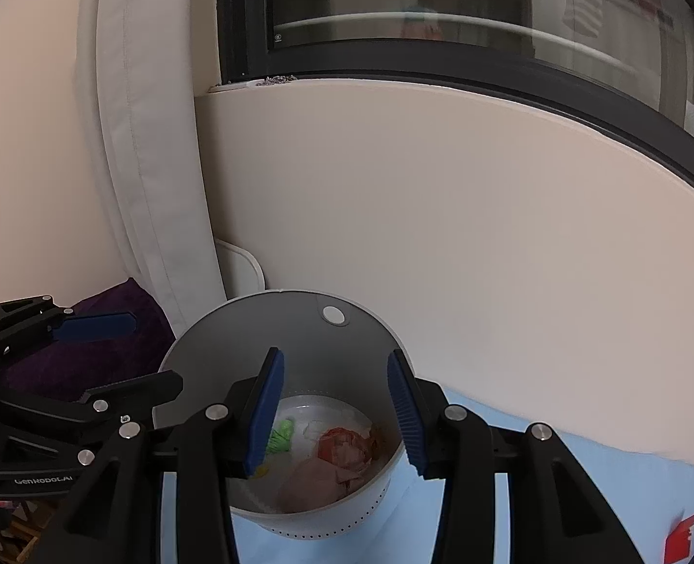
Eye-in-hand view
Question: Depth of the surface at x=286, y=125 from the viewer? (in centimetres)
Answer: 38.6cm

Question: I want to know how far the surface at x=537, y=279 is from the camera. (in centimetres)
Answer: 33.0cm

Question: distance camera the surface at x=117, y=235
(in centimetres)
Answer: 47.0cm

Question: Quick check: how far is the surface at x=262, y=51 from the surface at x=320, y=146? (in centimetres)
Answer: 24.8cm

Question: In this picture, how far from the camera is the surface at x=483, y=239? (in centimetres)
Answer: 34.3cm

